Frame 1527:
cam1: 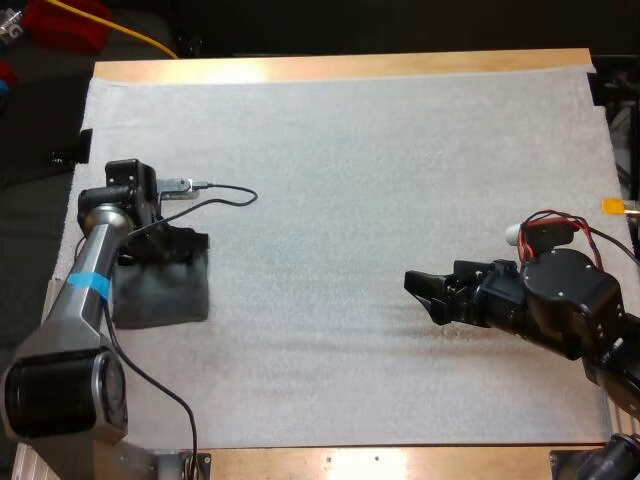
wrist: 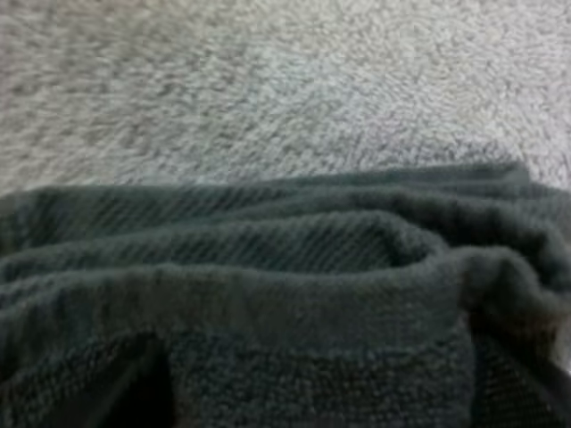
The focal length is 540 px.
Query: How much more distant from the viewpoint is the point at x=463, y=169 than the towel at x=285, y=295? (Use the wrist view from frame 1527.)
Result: about 33 mm
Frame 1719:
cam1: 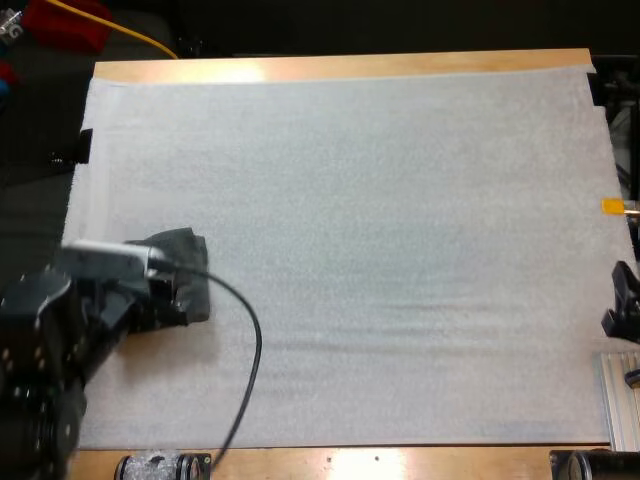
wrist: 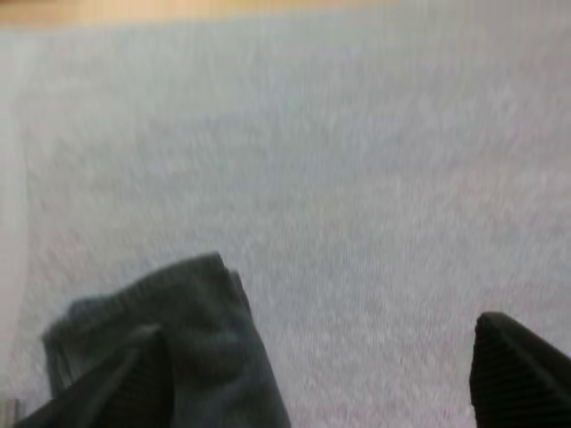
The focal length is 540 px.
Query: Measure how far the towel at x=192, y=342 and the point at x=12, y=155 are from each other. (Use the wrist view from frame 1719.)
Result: about 285 mm
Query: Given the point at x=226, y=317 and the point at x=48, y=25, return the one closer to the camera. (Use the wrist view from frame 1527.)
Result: the point at x=226, y=317
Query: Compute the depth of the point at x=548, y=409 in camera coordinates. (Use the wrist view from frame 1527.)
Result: about 73 mm
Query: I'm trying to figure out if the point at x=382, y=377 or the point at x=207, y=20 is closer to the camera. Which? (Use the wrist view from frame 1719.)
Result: the point at x=382, y=377
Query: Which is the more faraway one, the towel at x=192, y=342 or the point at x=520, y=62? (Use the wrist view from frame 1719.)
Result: the point at x=520, y=62
